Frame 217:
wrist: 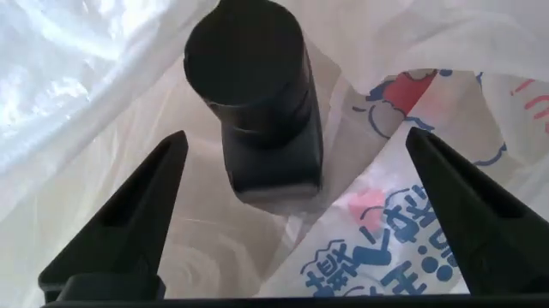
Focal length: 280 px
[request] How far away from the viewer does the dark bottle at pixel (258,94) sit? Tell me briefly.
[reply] It's 7.1 cm away.
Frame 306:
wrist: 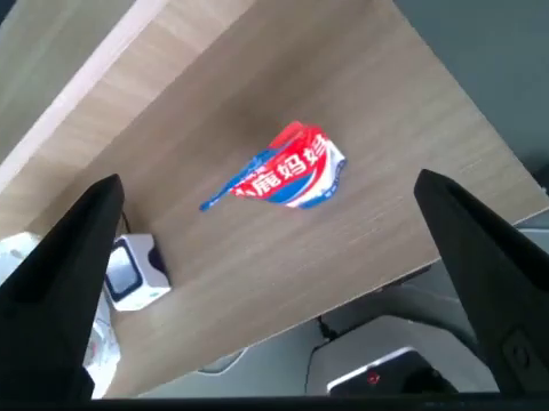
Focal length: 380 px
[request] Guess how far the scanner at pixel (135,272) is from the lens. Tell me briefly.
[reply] Looks like 60.3 cm.
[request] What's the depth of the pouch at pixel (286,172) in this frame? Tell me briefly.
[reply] 44.5 cm from the camera.
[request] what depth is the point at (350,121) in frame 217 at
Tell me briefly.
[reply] The camera is 18.9 cm from the point at (350,121) in frame 217.
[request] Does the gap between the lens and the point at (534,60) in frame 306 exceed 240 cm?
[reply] No
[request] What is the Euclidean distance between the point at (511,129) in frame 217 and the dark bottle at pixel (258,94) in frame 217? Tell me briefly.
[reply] Estimated: 15.8 cm.
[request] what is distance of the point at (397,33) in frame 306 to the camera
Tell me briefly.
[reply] Around 51.3 cm.
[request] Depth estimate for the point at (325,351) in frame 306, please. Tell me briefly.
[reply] Its depth is about 111.7 cm.
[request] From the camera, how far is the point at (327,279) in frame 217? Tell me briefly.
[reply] About 16.5 cm from the camera.
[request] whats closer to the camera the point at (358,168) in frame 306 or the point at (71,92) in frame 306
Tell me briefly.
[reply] the point at (71,92) in frame 306
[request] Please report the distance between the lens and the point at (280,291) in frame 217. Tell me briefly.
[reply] I'd say 16.4 cm.
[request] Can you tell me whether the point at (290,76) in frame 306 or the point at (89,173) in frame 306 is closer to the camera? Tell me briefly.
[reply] The point at (290,76) in frame 306 is closer to the camera.
